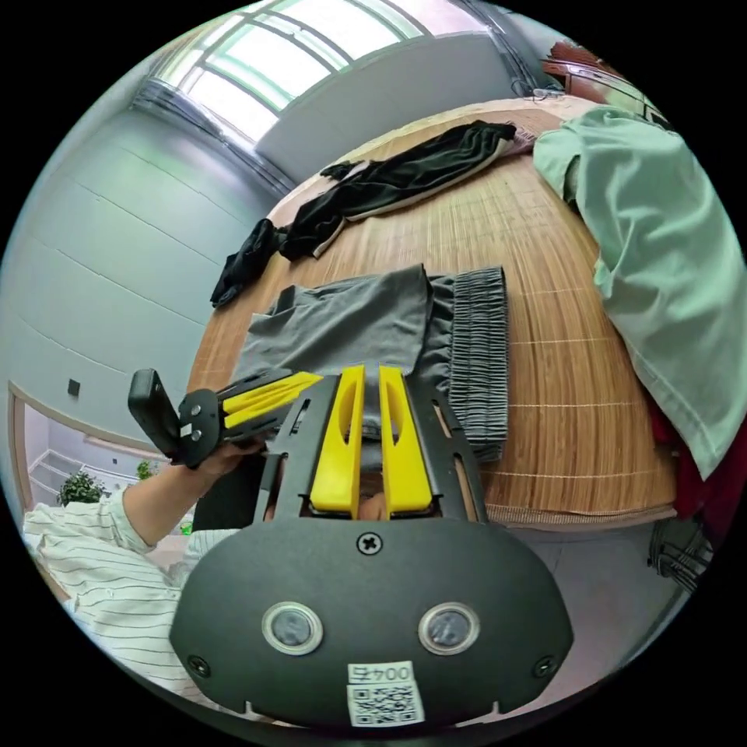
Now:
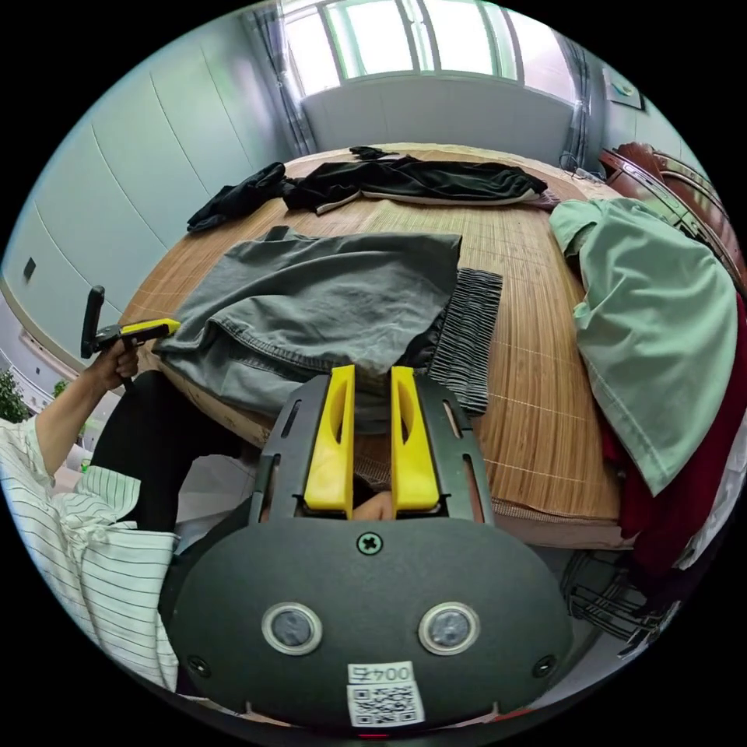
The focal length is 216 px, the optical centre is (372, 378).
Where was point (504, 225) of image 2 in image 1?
[492, 193]
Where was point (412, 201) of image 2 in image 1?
[394, 209]
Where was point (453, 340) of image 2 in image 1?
[464, 366]
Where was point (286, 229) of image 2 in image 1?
[293, 288]
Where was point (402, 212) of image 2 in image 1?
[390, 223]
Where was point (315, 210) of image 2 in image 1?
[313, 254]
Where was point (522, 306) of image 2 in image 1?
[537, 288]
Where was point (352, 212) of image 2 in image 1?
[346, 243]
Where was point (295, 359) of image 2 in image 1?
hidden
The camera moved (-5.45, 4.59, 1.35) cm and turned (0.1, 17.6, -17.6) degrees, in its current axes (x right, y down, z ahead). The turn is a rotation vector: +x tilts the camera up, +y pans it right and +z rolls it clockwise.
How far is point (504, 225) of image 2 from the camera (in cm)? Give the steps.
Same point in image 1: (492, 193)
Lens distortion: too large to triangulate
Estimated depth ≈ 34.7 cm
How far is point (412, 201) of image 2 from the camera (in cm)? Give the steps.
Same point in image 1: (394, 209)
Lens distortion: too large to triangulate
Estimated depth ≈ 41.8 cm
